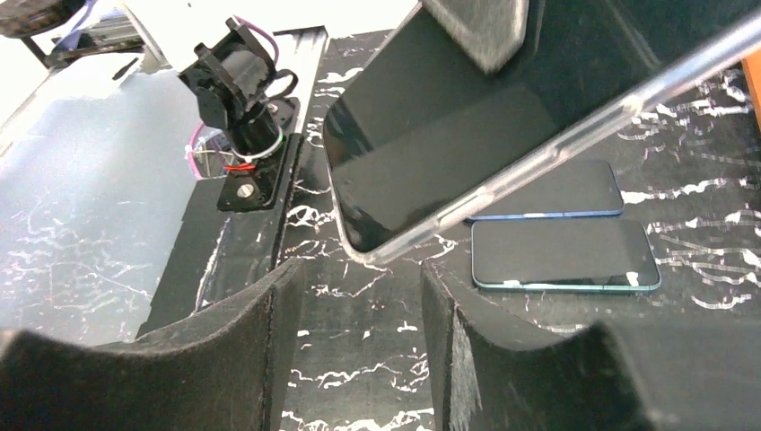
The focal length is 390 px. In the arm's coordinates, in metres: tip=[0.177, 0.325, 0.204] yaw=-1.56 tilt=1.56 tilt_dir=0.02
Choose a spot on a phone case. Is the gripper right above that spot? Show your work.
Phone case: pixel (730, 47)
Where the gripper would land: (360, 265)
Offset right in the image: about 0.089 m
Offset up in the image: about -0.009 m (measured in the arm's xy plane; from this camera angle, the point appears above the landing spot)
Image right, in the arm's axes = (cos(yaw), sin(yaw)) = (cos(-1.56), sin(-1.56)) = (0.011, -1.000)
Image up, in the arm's axes = (-sin(yaw), cos(yaw)) = (1.000, 0.011)
Move = offset right * image right + offset up * image up = 0.089 * (0.011, -1.000) + (-0.009) * (1.000, 0.011) = (-0.008, -0.089) m
Goal = tip + move = (0.177, 0.325) + (-0.008, -0.089) = (0.169, 0.236) m
Distance to move = sqrt((-0.008)^2 + (-0.089)^2) = 0.089 m
Lined up (within 0.02 m)? 0.089 >= 0.02, so no
